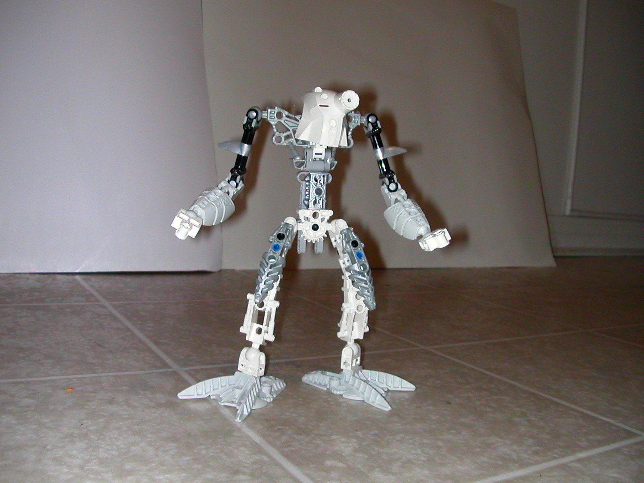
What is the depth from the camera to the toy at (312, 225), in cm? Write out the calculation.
Edge pixels: (345, 90), (345, 398)
Real span parallel to the image plane: about 20.0 cm
Span in the image = 398 - 90 = 308 px
Focal length: about 690 px
Distance from the camera = focal length * real span / span in the image = 690 * 20.0 / 308 = 44.8 cm
